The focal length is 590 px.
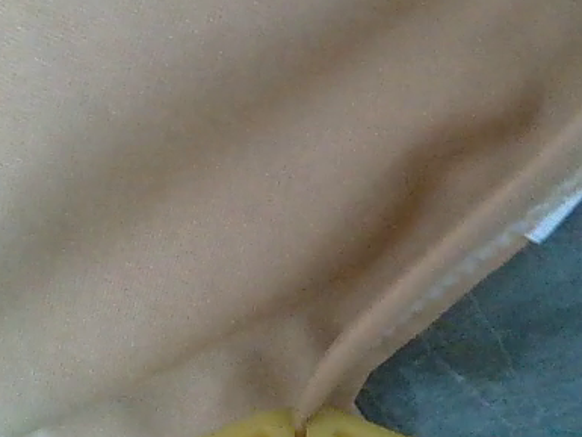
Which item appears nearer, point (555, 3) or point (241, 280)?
point (555, 3)

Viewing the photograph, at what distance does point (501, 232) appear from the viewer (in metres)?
0.086

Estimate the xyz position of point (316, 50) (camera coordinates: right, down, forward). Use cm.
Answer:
(0.4, -2.5, 8.8)

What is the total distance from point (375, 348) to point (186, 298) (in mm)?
35

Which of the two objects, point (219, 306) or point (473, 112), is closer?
point (473, 112)

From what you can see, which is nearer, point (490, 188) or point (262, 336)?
point (490, 188)

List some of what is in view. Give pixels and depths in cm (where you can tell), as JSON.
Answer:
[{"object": "shirt", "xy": [189, 114]}, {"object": "small white label", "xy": [558, 216], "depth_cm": 8.5}]

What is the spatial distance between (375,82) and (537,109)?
0.023m

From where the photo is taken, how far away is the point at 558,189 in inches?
3.24

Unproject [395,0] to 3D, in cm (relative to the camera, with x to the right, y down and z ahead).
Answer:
(1.5, -3.0, 8.2)

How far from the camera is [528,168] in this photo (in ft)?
0.268

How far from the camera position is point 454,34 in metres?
0.082

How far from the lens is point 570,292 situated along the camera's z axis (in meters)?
0.088

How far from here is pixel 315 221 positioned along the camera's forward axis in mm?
96

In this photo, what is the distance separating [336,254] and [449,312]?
0.067 ft

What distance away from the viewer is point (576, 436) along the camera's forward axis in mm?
96

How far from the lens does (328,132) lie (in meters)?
0.092

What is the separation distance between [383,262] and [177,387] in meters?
0.048
